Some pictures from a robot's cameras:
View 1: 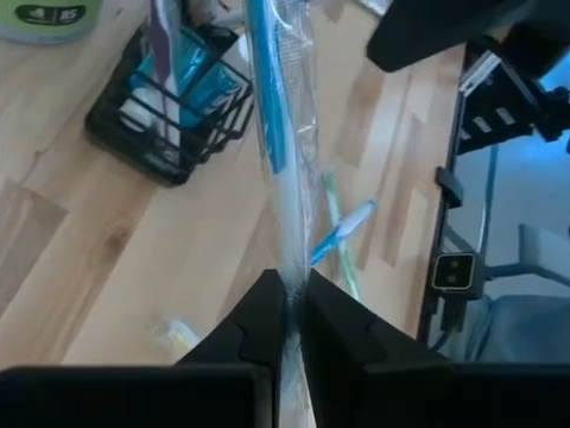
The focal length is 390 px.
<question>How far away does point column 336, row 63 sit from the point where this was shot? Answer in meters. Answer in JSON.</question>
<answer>{"answer_m": 0.439}</answer>
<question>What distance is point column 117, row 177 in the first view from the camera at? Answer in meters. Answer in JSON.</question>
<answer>{"answer_m": 0.268}</answer>
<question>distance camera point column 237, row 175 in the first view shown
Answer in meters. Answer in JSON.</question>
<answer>{"answer_m": 0.331}</answer>
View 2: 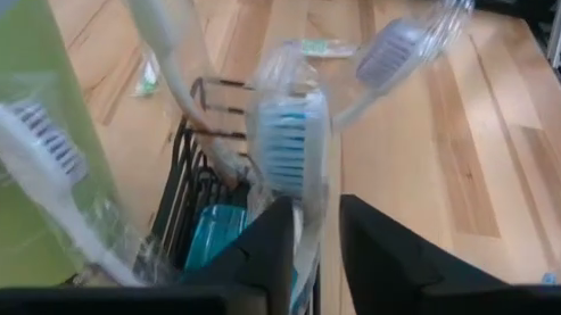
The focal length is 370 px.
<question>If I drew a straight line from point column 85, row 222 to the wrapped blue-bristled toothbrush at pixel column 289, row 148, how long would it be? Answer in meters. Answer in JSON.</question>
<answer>{"answer_m": 0.067}</answer>
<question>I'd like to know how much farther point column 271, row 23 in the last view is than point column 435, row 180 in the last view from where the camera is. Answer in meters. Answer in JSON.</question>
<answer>{"answer_m": 0.104}</answer>
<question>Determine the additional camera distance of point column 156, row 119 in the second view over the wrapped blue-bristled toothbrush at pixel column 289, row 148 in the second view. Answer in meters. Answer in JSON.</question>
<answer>{"answer_m": 0.203}</answer>
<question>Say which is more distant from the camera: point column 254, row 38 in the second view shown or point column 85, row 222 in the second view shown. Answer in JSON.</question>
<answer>{"answer": "point column 254, row 38 in the second view shown"}</answer>
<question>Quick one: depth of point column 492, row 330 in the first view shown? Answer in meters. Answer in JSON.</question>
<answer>{"answer_m": 0.832}</answer>
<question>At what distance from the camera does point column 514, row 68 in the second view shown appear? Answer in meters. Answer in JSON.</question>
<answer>{"answer_m": 0.439}</answer>
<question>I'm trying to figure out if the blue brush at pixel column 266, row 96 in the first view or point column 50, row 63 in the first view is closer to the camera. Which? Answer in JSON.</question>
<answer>{"answer": "blue brush at pixel column 266, row 96 in the first view"}</answer>
